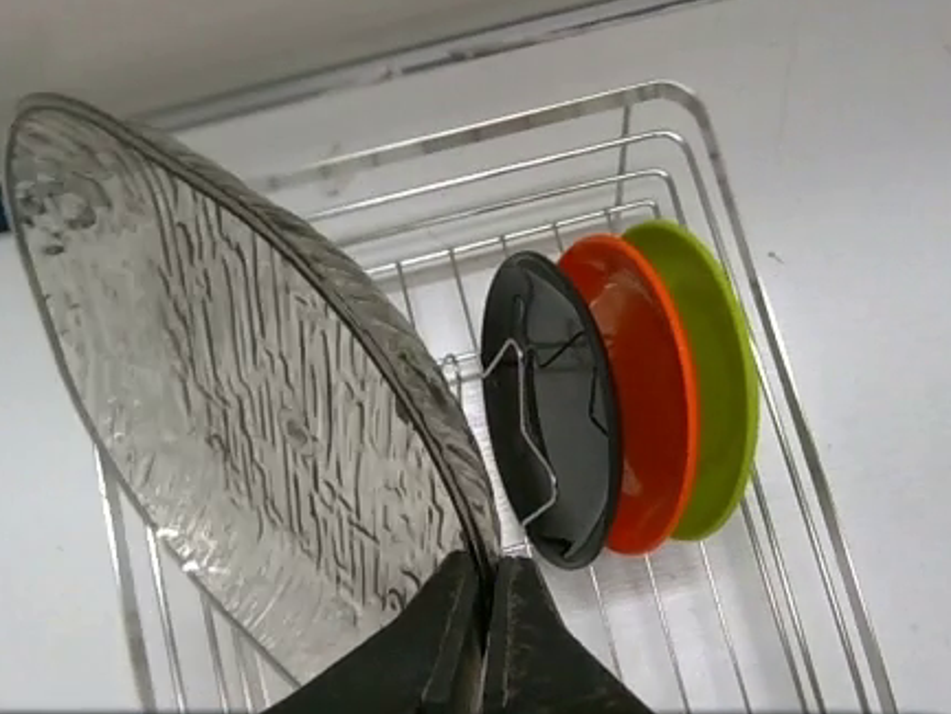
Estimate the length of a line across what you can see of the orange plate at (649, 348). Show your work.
Actual span: about 13.3 cm
Edges: (612, 236), (666, 537)
Apparent span = sqrt((666 - 612)^2 + (537 - 236)^2) = 306 px
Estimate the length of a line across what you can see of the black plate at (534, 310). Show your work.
Actual span: about 14.3 cm
Edges: (525, 254), (577, 566)
Apparent span = sqrt((577 - 525)^2 + (566 - 254)^2) = 316 px
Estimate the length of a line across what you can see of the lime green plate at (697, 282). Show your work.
Actual span: about 12.9 cm
Edges: (677, 225), (725, 520)
Apparent span = sqrt((725 - 677)^2 + (520 - 225)^2) = 299 px
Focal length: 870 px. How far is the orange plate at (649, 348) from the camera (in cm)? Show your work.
Depth = focal length * actual span / apparent span = 870 * 13.3 / 306 = 37.8 cm
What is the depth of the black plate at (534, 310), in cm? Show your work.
Depth = focal length * actual span / apparent span = 870 * 14.3 / 316 = 39.4 cm
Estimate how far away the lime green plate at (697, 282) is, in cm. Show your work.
Depth = focal length * actual span / apparent span = 870 * 12.9 / 299 = 37.5 cm
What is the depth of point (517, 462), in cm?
45.1
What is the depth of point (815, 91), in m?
0.52
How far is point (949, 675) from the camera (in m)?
0.46
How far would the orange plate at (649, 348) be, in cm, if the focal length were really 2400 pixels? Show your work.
Depth = focal length * actual span / apparent span = 2400 * 13.3 / 306 = 104.3 cm
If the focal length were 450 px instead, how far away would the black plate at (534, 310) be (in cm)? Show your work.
Depth = focal length * actual span / apparent span = 450 * 14.3 / 316 = 20.4 cm
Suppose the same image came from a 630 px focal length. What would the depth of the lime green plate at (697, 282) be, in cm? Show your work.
Depth = focal length * actual span / apparent span = 630 * 12.9 / 299 = 27.2 cm
